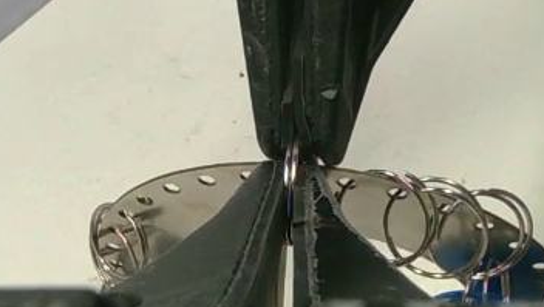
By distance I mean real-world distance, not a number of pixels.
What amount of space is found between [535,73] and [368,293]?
57.8 cm

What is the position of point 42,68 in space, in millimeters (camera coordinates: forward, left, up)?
(762, 256, 96)

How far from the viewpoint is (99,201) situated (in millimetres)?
585

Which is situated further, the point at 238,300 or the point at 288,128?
the point at 288,128

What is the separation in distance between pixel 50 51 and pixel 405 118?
43.3 cm

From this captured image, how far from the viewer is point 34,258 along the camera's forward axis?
552 millimetres

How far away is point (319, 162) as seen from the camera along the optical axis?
0.142m

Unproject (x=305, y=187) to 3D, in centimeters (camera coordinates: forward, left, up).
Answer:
(12.8, -0.7, -0.6)

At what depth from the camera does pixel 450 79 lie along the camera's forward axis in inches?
24.28

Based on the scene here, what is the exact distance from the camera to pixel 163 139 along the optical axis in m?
0.630

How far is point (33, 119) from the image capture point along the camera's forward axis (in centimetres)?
69.4

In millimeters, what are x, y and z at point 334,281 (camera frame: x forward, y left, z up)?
(83, -8, -16)

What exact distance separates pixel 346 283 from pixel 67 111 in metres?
0.650

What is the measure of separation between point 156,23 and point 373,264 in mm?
736

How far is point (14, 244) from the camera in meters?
0.568

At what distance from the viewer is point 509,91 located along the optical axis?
587mm

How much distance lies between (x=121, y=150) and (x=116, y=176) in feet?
0.114

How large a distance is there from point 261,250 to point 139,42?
0.697 metres

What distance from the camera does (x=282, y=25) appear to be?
13.7cm
